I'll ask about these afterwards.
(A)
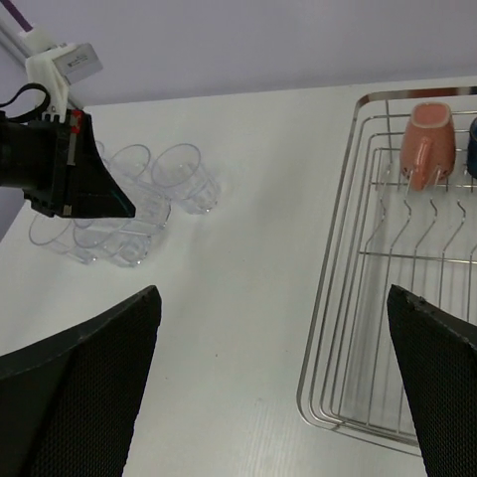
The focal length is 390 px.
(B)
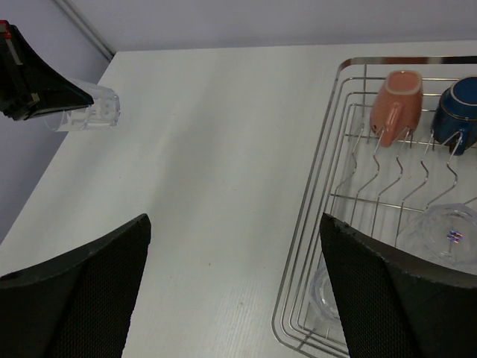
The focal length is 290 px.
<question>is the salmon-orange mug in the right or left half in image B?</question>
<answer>right</answer>
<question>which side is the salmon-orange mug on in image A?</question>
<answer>right</answer>
